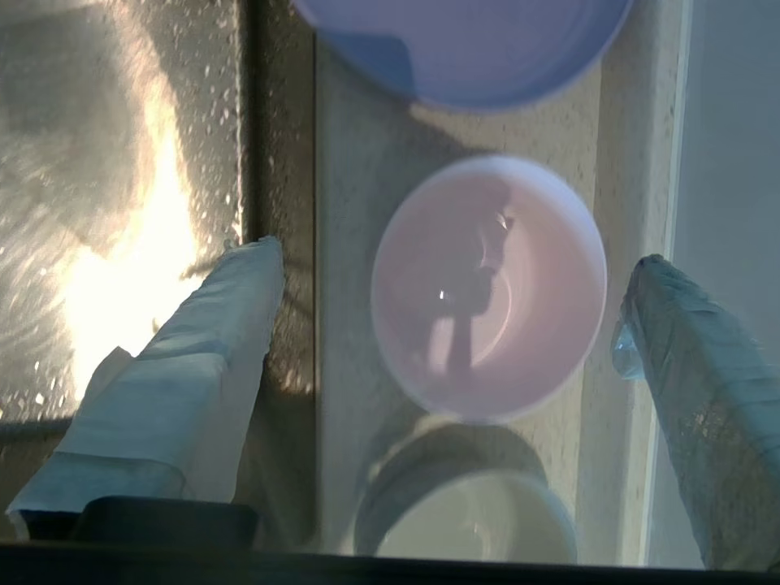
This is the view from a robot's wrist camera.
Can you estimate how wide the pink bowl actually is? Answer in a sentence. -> It measures about 12.0 cm.
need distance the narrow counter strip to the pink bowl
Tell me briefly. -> About 9.1 cm.
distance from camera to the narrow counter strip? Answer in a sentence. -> The narrow counter strip sits about 26.5 cm away.
